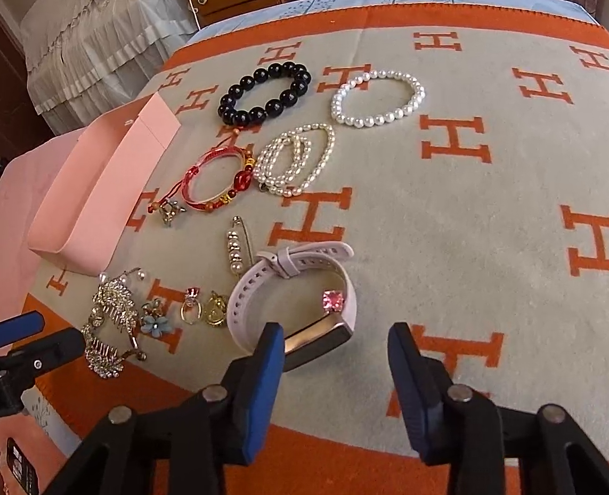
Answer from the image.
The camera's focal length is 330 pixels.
Between point column 365, row 21 and the pink watch at column 292, row 299, which is further from where the shot was taken?
Answer:
I'd go with point column 365, row 21.
Need depth of the orange-patterned blanket at column 547, row 198 from the camera. [inches] Round it.
Answer:
Roughly 6 inches.
What's the range from the camera to point column 586, row 180? [inches] Round it.
Answer:
I'd say 6 inches.
In this picture, how far from the camera is point column 71, row 355? [inches] Round it.
Answer:
I'd say 6 inches.
So how far away from us is point column 557, row 356 in this picture? [inches] Round it.
Answer:
It's 4 inches away.
what depth is point column 415, row 63 at
[inches] Round it.
Answer:
Somewhere near 10 inches.
